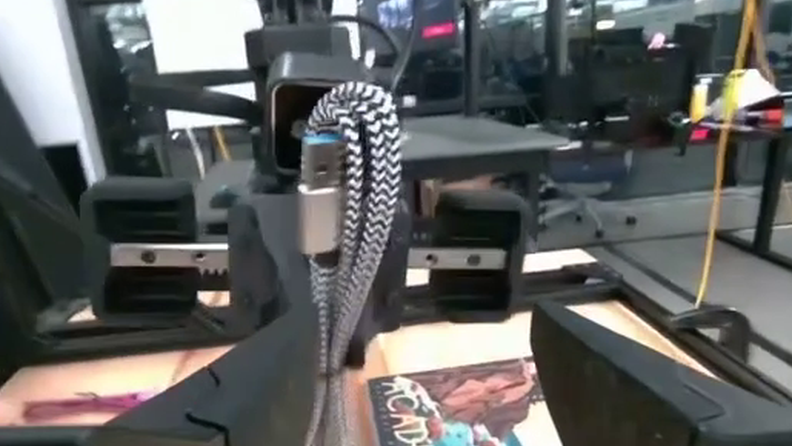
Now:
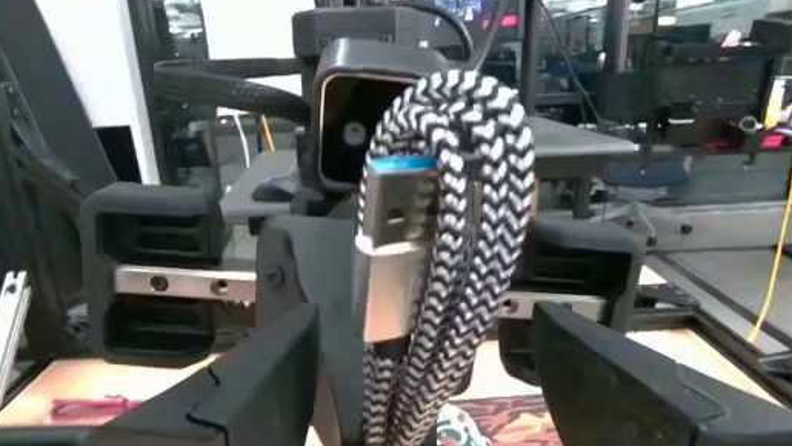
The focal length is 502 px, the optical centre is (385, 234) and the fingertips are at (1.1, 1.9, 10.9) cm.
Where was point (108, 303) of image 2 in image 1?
[105, 276]
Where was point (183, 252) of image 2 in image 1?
[167, 232]
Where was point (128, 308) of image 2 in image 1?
[121, 281]
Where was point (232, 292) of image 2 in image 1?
[208, 261]
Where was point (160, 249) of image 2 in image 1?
[147, 230]
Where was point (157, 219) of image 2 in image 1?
[144, 204]
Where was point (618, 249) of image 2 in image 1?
[509, 209]
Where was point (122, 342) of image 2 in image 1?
[118, 308]
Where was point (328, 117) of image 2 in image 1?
[278, 117]
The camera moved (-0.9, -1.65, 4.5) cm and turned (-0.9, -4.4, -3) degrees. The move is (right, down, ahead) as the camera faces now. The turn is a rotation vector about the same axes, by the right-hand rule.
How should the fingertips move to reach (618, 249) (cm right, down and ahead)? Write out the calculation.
Same point in image 1: (509, 209)
Lens distortion: small
With the camera's turn undone = (509, 209) rotated by (0.9, 4.4, 3) degrees = (552, 208)
Shift in x = 552 - 618 = -66 px
Pixels from centre = 552 - 385 = 167 px
Depth = (focal length * move right - pixels from centre * move ahead) / shift = (502 * (-0.9) - 167 * 4.5) / (-66) = (-451.8 - 751.5) / (-66) = -1203.3 / (-66) = 18.2 cm
Right of the camera = (x - centre x) * depth / focal length = (618 - 385) * 18.2 / 502 = 8.4 cm
Down from the camera = (y - centre y) * depth / focal length = (249 - 234) * 18.2 / 502 = 0.5 cm
Offset = (right, down, depth) - fingertips = (8.4, 0.5, 18.2) - (1.1, 1.9, 10.9) = (7.3, -1.4, 7.3) cm
Between the fingers? no
